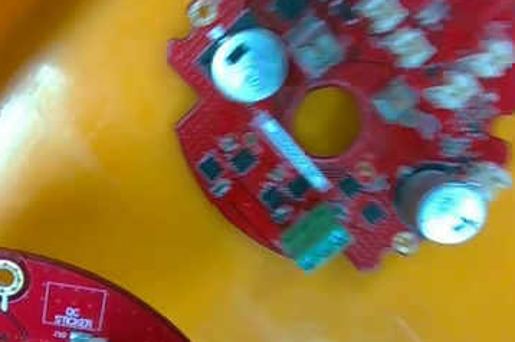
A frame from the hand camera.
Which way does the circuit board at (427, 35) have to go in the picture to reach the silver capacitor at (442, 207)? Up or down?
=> down
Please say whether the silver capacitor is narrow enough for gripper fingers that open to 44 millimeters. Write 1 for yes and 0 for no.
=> 1
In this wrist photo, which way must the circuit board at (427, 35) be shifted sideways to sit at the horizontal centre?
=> left
